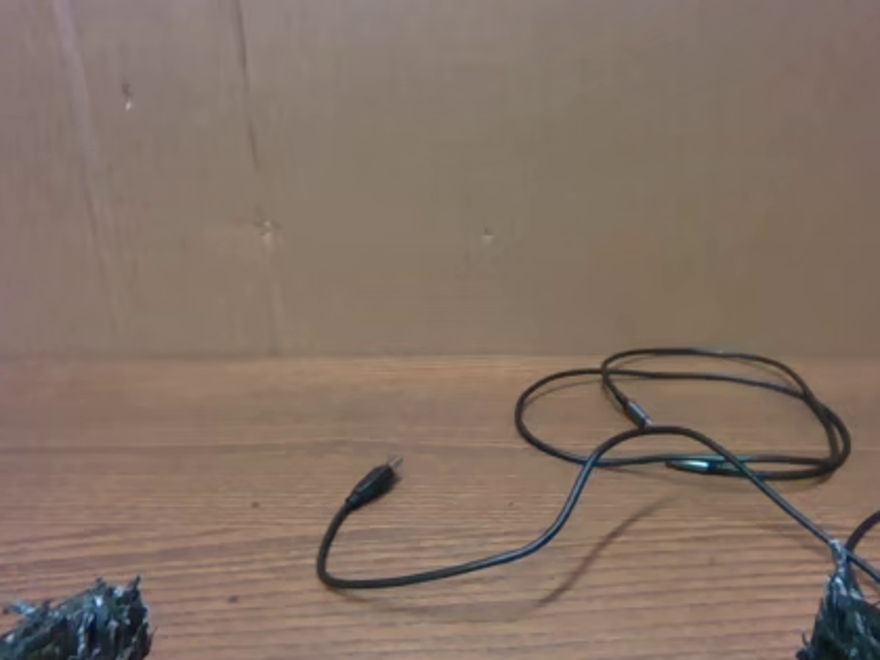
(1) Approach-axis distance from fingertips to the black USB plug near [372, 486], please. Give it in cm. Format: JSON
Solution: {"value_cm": 29.3}
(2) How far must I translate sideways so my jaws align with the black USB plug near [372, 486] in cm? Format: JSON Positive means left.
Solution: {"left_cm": 7.1}
